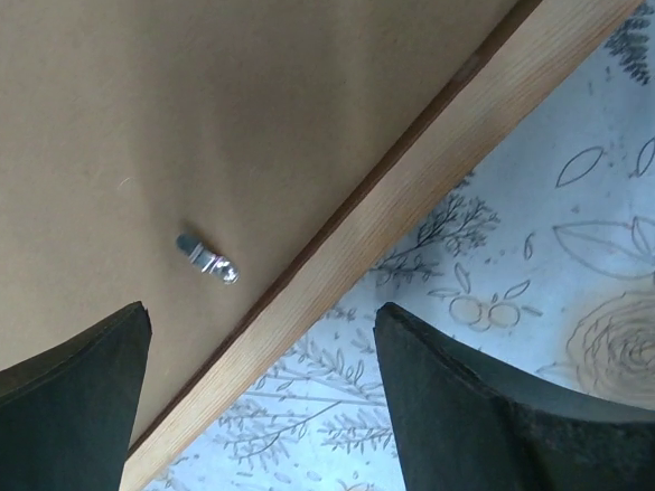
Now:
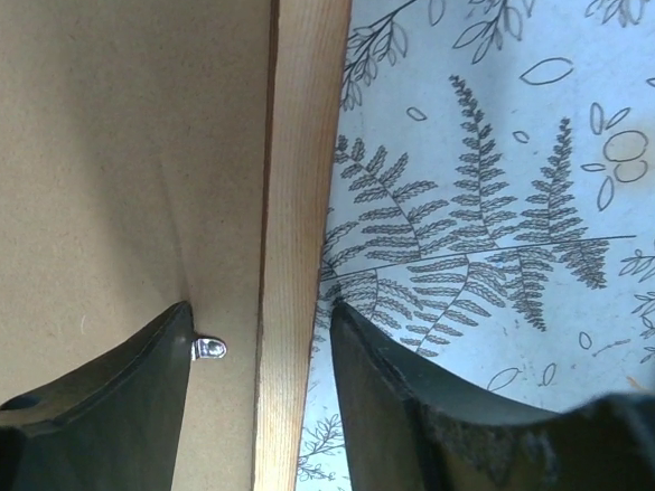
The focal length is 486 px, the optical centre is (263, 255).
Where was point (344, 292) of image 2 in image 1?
moved
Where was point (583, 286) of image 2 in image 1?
out of view
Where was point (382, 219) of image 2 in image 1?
moved
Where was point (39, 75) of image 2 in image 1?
out of view
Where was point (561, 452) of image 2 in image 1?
on the gripper
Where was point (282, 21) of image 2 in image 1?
out of view
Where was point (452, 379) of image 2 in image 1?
on the gripper
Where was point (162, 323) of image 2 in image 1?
on the gripper
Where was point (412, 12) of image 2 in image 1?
out of view
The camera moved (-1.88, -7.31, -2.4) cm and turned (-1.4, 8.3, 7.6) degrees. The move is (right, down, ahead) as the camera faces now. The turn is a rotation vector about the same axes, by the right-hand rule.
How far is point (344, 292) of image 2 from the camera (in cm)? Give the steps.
Same point in image 1: it moved, so can't triangulate
Estimated depth ≈ 14.7 cm
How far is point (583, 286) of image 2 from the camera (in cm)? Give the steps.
Same point in image 1: out of view, so can't triangulate
Estimated depth ≈ 13.2 cm
